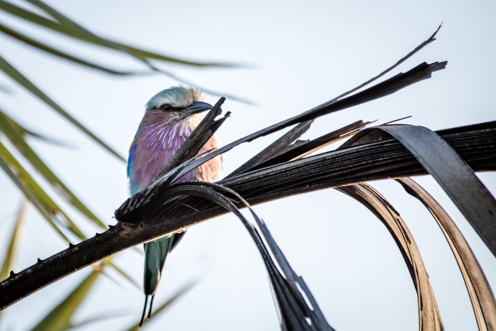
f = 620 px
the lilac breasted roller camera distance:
75.4 cm
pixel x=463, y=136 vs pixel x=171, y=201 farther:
pixel x=171, y=201
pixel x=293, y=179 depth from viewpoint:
42.9 cm
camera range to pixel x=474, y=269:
40.5 cm
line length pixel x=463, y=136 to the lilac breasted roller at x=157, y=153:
43.8 cm
